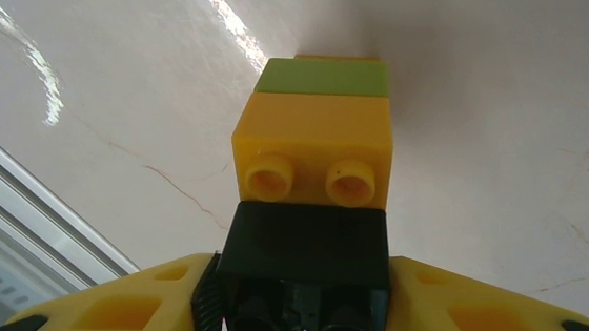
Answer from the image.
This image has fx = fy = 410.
Image-space vertical direction of the orange brick at (315, 141) relative to the black brick at (304, 243): up or down?
=> up
In this image, which way should the gripper move vertically to get farther from the lime green brick at (324, 77)? Answer up or down.
=> down
